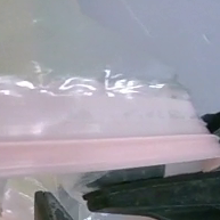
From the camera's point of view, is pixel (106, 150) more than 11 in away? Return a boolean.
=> False
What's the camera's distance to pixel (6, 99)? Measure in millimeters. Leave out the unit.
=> 128
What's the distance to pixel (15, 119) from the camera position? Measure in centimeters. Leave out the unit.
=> 12.6
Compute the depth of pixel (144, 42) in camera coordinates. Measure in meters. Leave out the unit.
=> 0.597
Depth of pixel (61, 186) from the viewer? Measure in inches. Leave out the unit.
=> 6.3
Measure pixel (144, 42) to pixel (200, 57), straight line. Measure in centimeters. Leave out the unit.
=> 6.5
